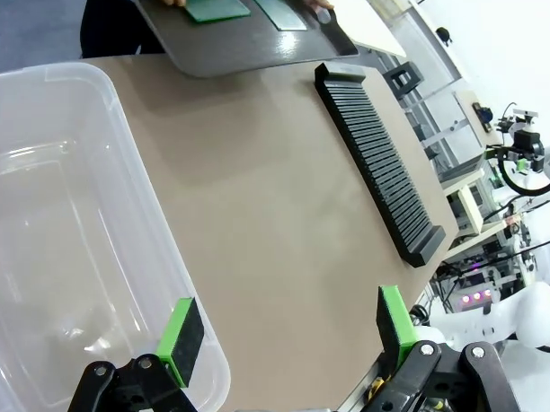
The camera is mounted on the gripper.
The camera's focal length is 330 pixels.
The depth of the point at (495,206) is 2.024 meters.
The point at (447,378) has a depth from the camera of 0.082 meters.
Depth-wise, of the point at (268,402) and the point at (454,103), the nearer is the point at (268,402).
The distance from the camera to the point at (424,179) is 0.881 meters.
